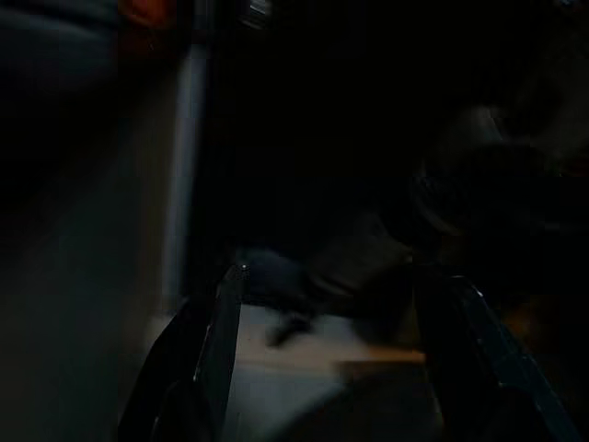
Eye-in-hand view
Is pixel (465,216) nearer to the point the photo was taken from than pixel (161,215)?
Yes
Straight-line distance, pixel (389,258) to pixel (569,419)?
25.9 cm
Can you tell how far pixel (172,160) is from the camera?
85.0 cm
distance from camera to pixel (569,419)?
6.1 cm
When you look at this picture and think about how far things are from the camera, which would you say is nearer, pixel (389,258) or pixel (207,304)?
Pixel (207,304)
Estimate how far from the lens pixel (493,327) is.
7.6 cm
